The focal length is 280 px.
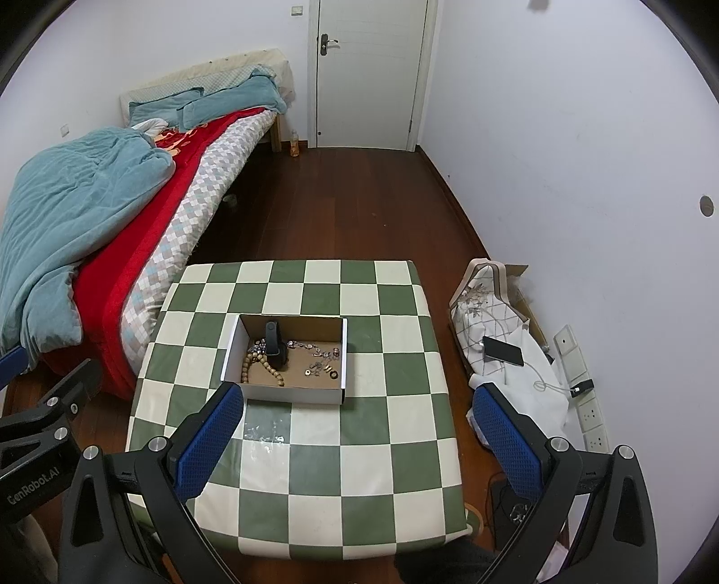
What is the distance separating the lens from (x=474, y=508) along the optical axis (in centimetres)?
62.3

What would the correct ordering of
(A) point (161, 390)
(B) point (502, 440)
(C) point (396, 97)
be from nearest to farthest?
(B) point (502, 440) → (A) point (161, 390) → (C) point (396, 97)

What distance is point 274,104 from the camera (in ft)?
4.728

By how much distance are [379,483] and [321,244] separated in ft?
3.664

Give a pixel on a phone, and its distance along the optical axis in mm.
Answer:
(503, 351), 753 mm

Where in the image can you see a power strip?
(589, 404)

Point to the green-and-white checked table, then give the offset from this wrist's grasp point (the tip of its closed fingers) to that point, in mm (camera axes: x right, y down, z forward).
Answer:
[387,418], offset (44, 137, 272)

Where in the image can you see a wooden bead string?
[263,366]

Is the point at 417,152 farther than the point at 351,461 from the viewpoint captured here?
Yes

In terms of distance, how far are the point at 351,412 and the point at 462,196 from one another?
4.767 ft

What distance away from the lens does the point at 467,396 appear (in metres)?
0.871

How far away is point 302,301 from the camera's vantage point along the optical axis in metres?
0.528

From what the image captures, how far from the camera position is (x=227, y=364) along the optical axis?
0.363 metres

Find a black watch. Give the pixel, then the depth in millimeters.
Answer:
(274,344), 410 millimeters

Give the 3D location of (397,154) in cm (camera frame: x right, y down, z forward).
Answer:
(34.3, -128.6, 209.7)

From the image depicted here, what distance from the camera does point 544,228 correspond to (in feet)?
2.584

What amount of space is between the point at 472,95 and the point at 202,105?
171.7 centimetres

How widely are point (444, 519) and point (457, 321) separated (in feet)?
2.086

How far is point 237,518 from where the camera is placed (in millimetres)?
281

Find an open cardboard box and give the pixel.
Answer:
(232, 346)

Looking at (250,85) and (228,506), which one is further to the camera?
(250,85)

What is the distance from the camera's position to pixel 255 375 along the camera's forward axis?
16.79 inches

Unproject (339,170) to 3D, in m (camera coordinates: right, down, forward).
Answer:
(-0.128, -0.954, 1.805)
